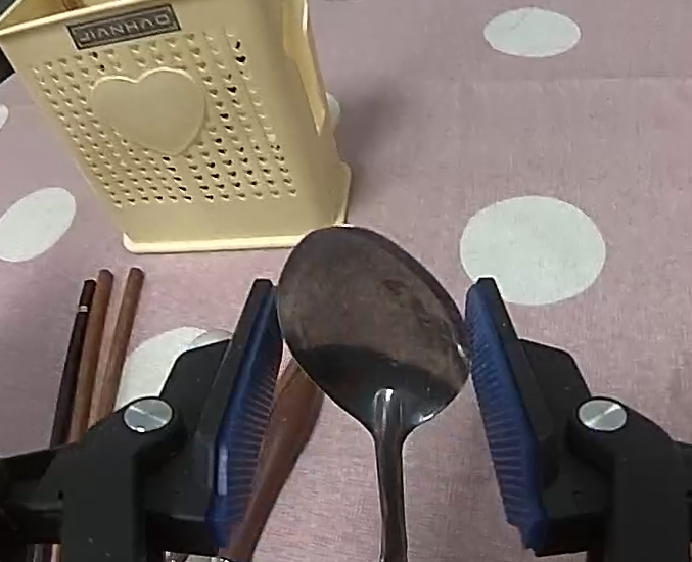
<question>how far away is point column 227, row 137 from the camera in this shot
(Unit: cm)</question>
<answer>Estimated at 28.2 cm.</answer>
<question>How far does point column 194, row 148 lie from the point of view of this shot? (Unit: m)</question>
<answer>Around 0.290 m.</answer>
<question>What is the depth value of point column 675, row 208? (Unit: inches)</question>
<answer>It's about 11.5 in away.</answer>
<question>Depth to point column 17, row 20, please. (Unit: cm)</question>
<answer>The depth is 25.9 cm.</answer>
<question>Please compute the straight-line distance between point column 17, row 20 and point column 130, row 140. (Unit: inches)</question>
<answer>Somewhere around 3.3 in.</answer>
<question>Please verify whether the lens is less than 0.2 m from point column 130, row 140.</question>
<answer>no</answer>
